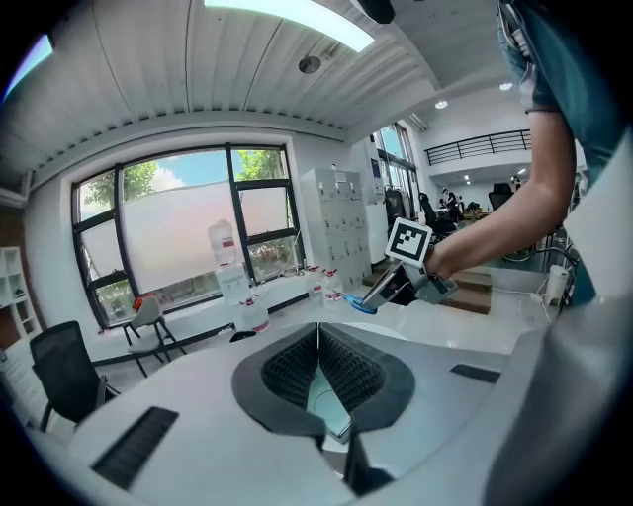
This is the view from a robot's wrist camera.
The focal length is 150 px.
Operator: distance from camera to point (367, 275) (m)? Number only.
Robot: 2.84
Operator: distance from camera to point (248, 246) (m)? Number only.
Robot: 2.30
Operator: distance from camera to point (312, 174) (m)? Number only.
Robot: 2.06
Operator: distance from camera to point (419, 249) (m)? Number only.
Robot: 0.22
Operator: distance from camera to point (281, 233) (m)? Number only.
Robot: 2.60
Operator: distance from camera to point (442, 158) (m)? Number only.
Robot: 5.72
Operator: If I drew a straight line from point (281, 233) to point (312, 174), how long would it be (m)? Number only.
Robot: 1.14
